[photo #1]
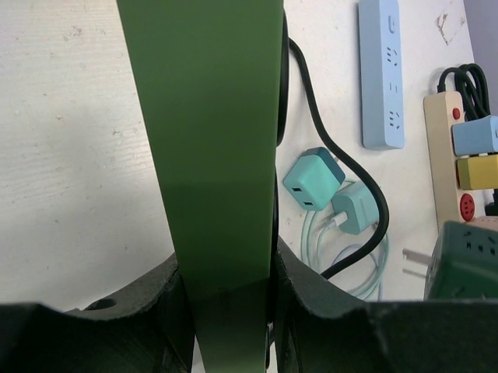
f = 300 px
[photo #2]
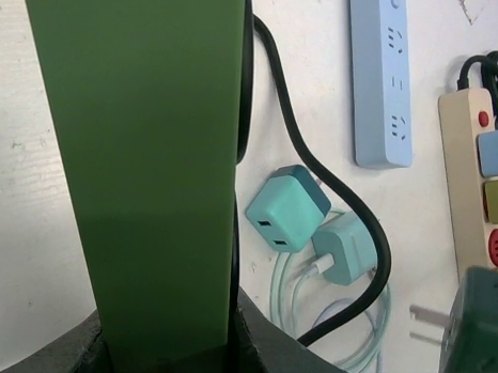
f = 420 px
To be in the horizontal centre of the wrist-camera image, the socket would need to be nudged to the left.
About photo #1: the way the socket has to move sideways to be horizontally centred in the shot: left.
